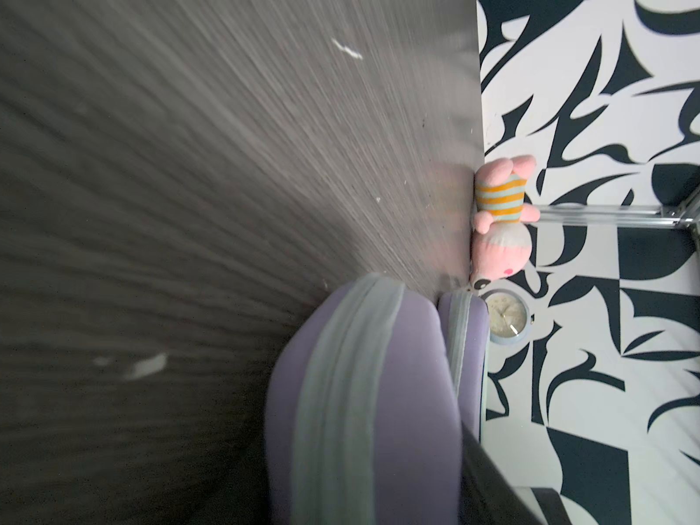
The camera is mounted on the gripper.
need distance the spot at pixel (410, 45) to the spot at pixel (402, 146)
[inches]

2.2 inches

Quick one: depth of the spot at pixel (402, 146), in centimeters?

16.8 centimeters

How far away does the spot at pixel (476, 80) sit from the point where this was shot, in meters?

0.409 meters

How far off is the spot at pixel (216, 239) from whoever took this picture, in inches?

2.7 inches

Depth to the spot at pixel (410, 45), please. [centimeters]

16.6 centimeters

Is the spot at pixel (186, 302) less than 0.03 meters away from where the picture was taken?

No

